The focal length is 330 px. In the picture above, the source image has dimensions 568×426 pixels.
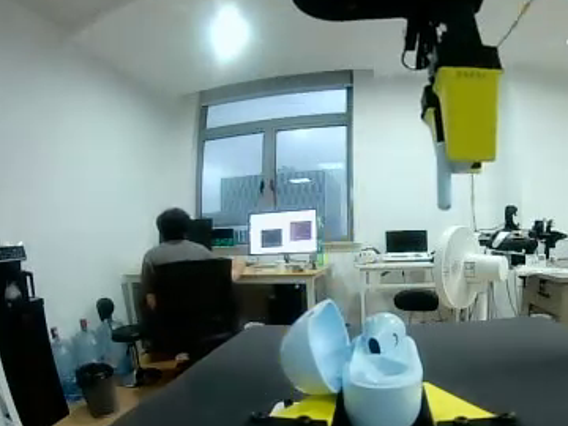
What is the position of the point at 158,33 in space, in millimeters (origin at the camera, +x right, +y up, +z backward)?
(-1073, 1390, -2207)

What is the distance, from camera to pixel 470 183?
8.234ft

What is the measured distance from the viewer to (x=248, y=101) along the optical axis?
11.135 feet

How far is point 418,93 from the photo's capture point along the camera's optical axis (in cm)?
273.7

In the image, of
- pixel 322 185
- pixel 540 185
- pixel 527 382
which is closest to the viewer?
pixel 527 382

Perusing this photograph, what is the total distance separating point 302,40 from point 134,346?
101.01 inches

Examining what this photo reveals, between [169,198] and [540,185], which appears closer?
[540,185]

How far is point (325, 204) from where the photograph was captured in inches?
118.90

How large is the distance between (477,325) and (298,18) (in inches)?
91.16

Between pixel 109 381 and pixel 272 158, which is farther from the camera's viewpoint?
pixel 272 158

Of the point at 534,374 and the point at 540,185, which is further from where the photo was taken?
the point at 540,185

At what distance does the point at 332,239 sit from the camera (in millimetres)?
2964

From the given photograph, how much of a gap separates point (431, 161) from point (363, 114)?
2.471ft

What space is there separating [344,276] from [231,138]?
73.56 inches

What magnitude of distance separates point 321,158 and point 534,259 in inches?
82.05

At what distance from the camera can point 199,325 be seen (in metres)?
1.672

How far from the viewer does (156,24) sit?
2091mm

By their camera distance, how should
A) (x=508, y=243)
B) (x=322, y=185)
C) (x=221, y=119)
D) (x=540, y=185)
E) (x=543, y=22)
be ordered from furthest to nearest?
1. (x=221, y=119)
2. (x=322, y=185)
3. (x=540, y=185)
4. (x=543, y=22)
5. (x=508, y=243)

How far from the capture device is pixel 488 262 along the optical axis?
978 mm

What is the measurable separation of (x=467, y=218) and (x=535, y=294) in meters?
1.300

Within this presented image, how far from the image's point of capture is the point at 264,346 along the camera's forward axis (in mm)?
579

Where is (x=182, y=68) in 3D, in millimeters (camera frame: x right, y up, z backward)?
(-1010, 1322, -2780)

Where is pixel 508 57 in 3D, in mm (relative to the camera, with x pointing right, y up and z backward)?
(1771, 1442, -2150)
